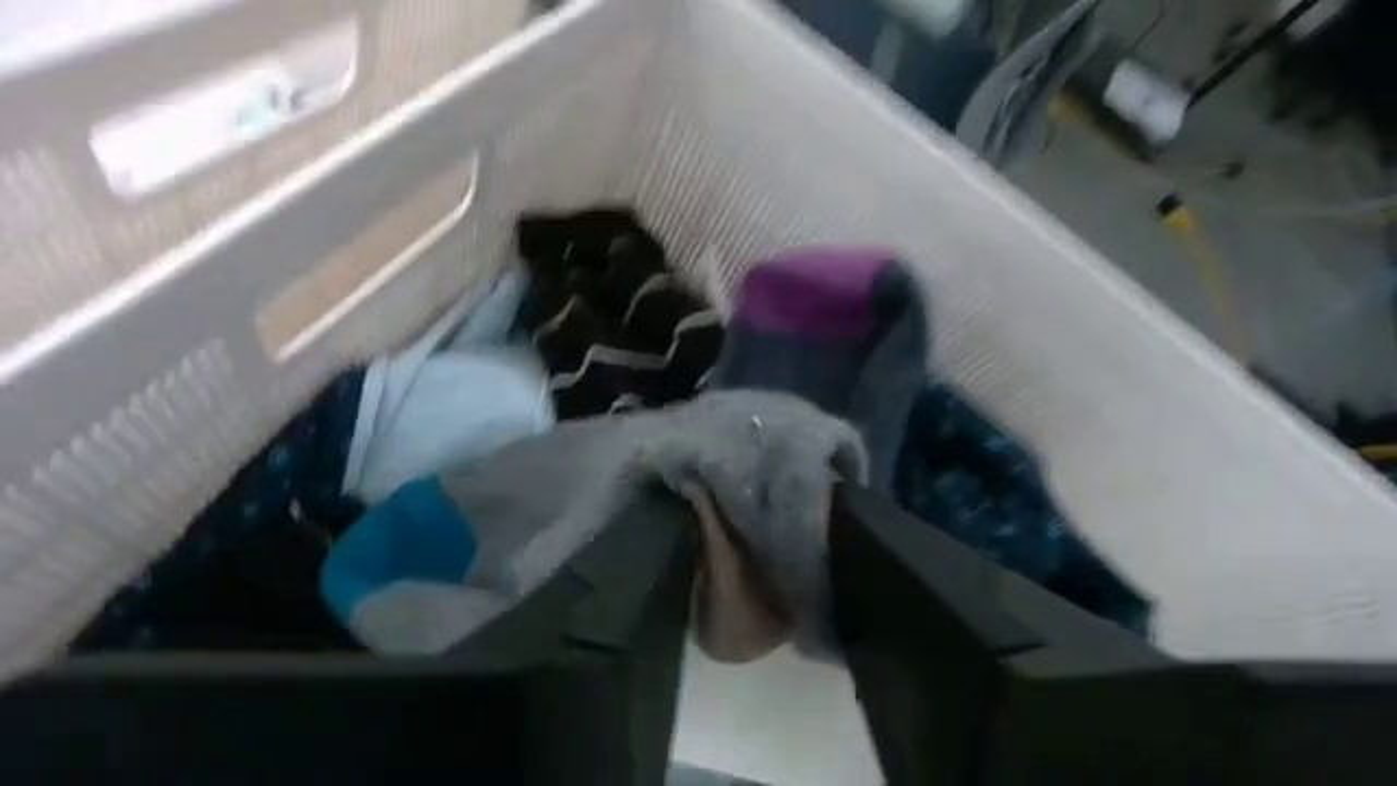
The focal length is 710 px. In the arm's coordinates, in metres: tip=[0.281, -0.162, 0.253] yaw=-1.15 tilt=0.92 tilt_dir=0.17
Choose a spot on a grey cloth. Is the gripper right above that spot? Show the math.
Grey cloth: pixel (745, 444)
Where the gripper would land: (770, 516)
Error right in the image ~ -0.010 m
Error up in the image ~ 0.004 m
Image right, in the arm's axes = (cos(yaw), sin(yaw)) = (cos(-1.15), sin(-1.15)) = (0.408, -0.913)
Image up, in the arm's axes = (-sin(yaw), cos(yaw)) = (0.913, 0.408)
Move = error right * image right + error up * image up = -0.010 * (0.408, -0.913) + 0.004 * (0.913, 0.408) = (0.000, 0.011) m
Target = tip + move = (0.281, -0.162) + (0.000, 0.011) = (0.281, -0.151) m
Length of the move = sqrt(0.000**2 + 0.011**2) = 0.011 m
Lined up (within 0.02 m)? 0.011 < 0.02, so yes
